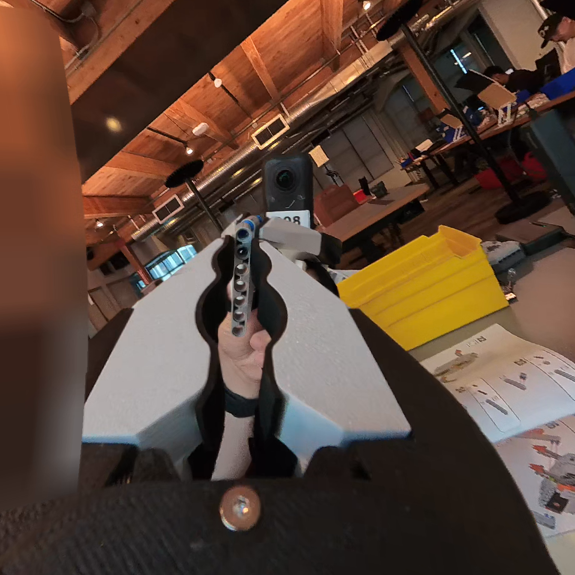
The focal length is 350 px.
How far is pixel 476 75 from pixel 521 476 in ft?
11.70

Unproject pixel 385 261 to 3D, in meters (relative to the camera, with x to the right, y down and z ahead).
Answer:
(0.184, -0.057, 0.714)

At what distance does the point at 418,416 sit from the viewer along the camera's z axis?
72 millimetres

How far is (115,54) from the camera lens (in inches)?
104.38

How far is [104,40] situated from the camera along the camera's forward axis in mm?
2616

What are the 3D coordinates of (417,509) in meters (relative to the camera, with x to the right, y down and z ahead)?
(0.018, 0.032, 0.055)

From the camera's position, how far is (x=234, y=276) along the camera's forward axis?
0.14m

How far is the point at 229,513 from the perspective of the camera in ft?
0.17

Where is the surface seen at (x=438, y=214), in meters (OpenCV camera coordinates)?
(1.958, -1.020, 4.890)

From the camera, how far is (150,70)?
269.9cm

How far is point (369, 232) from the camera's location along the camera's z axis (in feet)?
5.96

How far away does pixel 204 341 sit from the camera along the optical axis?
82 mm

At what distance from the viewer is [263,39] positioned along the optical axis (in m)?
4.76
